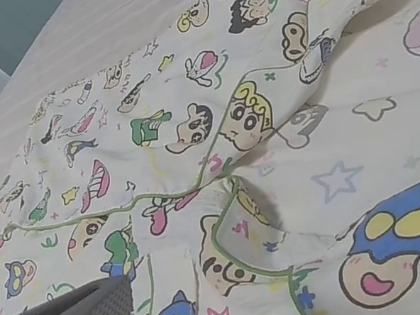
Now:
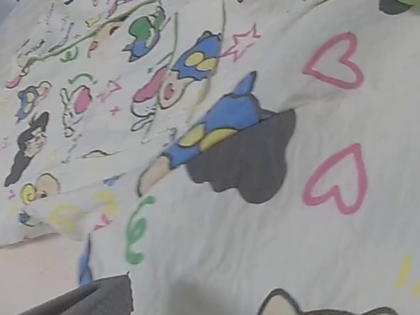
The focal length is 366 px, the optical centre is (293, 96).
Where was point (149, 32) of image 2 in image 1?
[125, 255]
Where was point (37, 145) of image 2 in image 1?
out of view
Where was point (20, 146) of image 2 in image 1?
out of view
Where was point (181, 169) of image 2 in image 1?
out of view
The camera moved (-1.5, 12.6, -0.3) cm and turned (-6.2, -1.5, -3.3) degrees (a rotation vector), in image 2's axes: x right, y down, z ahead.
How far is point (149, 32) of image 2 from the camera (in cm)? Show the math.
In image 1: (125, 255)
Lens distortion: too large to triangulate
Depth ≈ 25.3 cm
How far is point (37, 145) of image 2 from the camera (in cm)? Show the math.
In image 1: out of view, so can't triangulate
Depth ≈ 24.9 cm
